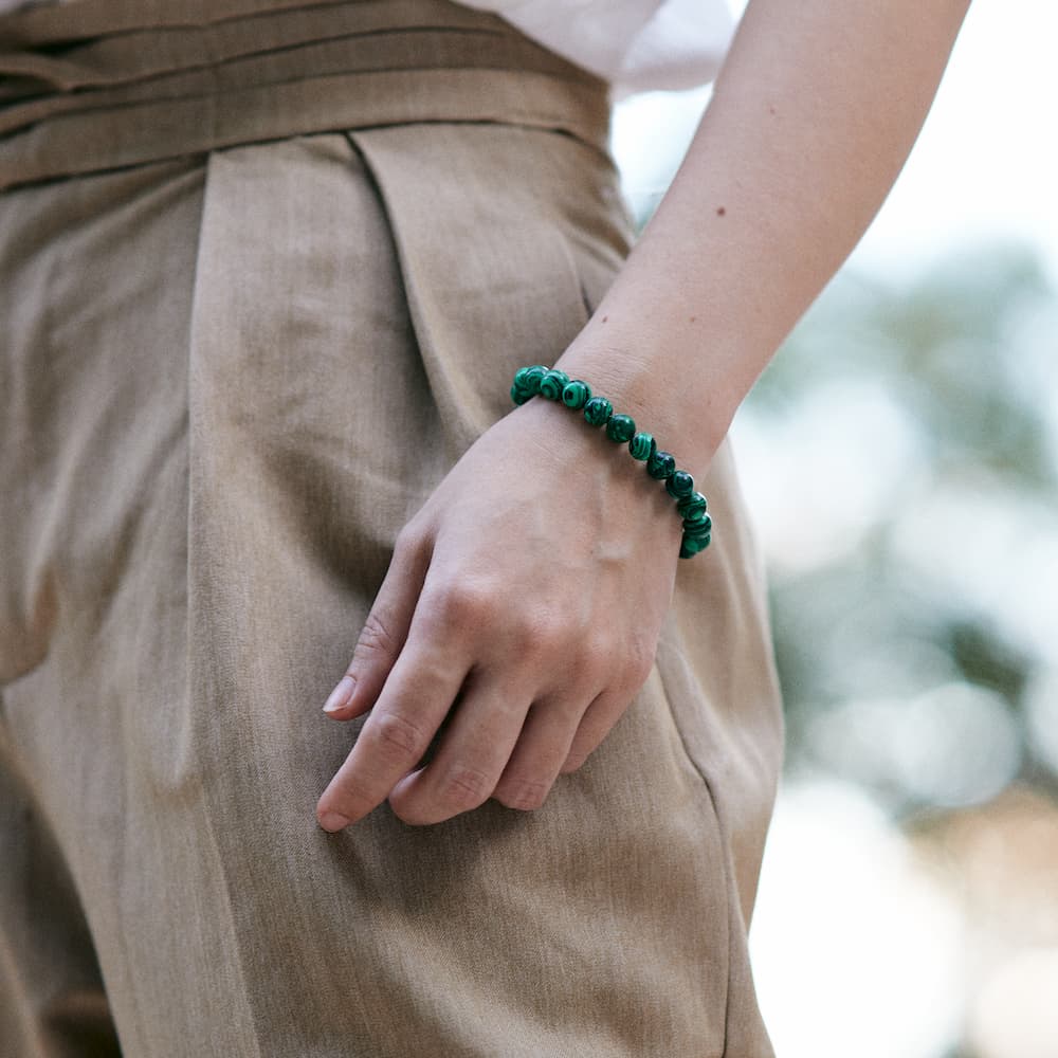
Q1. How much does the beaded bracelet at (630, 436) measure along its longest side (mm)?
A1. 63

